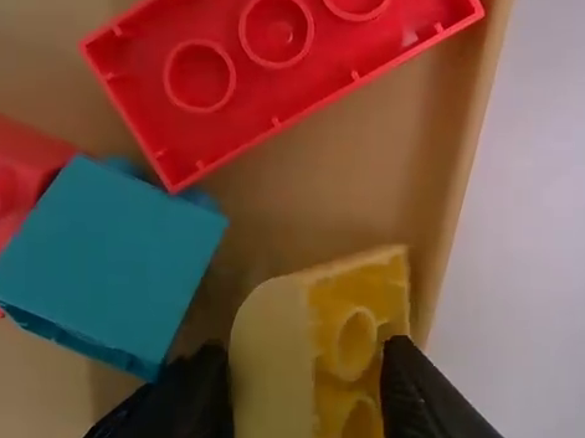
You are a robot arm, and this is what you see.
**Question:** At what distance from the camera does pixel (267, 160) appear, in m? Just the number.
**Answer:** 0.103

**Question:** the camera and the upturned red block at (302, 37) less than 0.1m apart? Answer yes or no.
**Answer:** Yes.

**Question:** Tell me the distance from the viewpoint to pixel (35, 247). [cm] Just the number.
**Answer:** 8.2

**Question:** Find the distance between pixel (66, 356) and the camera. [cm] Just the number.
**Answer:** 12.2

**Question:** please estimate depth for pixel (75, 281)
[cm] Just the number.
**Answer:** 8.2

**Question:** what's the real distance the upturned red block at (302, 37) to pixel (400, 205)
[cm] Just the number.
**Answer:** 4.1

